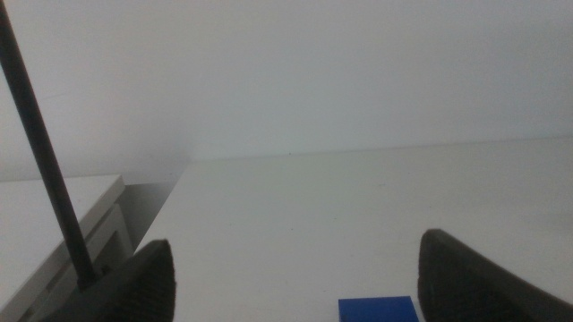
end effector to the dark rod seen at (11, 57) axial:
271 millimeters
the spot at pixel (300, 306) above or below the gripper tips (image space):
below
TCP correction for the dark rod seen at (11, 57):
246 millimeters left / 23 millimeters up
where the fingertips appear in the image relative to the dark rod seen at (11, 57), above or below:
below
